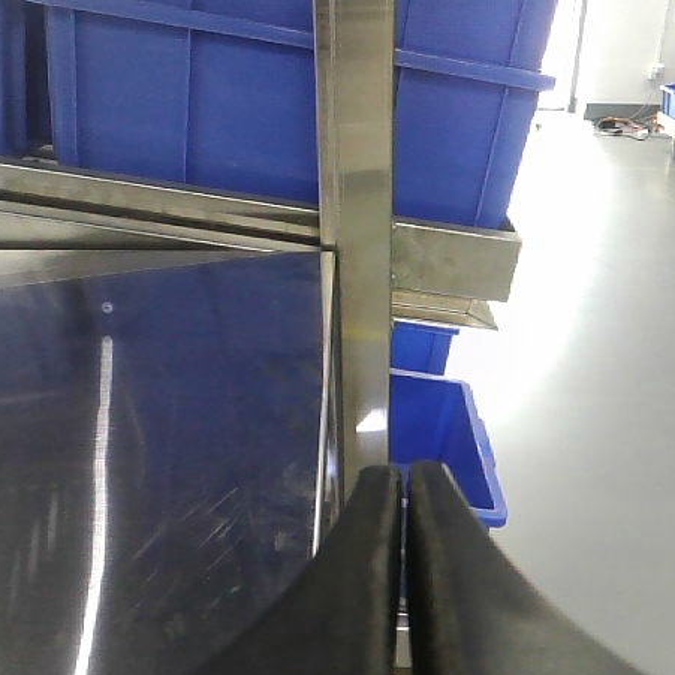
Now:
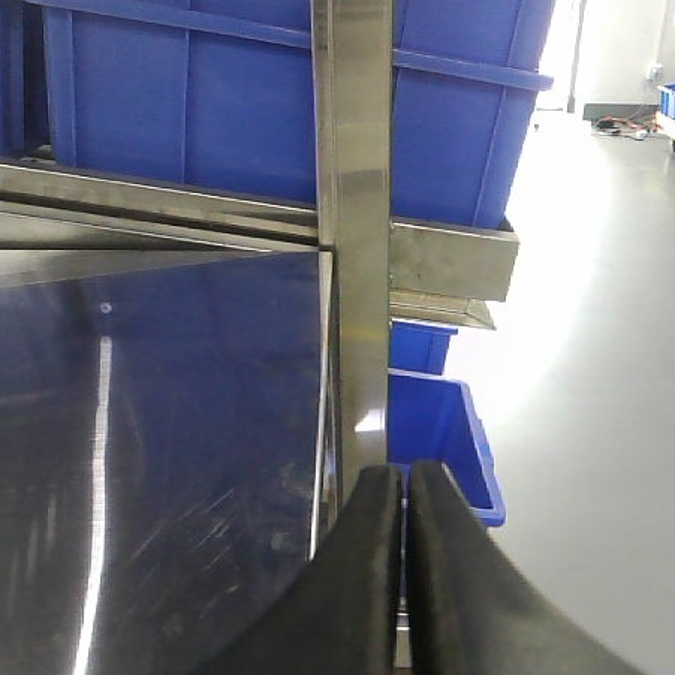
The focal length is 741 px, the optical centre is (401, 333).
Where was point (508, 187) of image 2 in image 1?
[509, 187]
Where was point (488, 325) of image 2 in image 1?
[490, 325]
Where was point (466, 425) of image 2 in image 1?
[467, 425]
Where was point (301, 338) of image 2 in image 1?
[303, 339]
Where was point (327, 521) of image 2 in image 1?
[329, 521]
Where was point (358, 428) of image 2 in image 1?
[359, 428]
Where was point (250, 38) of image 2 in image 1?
[252, 37]
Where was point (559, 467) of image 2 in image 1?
[560, 467]
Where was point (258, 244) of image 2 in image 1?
[260, 244]
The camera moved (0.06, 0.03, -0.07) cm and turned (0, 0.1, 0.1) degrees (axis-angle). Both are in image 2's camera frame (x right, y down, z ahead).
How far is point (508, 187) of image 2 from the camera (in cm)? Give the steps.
Same point in image 1: (509, 187)
Lens distortion: small
With the camera's turn undone = (509, 187) rotated by (0, -0.1, -0.1) degrees = (507, 187)
Disparity in x = 507 - 508 = -1 px, too small to triangulate
Depth: about 75.4 cm
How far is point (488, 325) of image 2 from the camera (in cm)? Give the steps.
Same point in image 1: (490, 325)
Lens distortion: small
With the camera's turn undone = (490, 325) rotated by (0, -0.1, -0.1) degrees = (489, 325)
Disparity in x = 489 - 488 = 1 px, too small to triangulate
Depth: about 78.9 cm
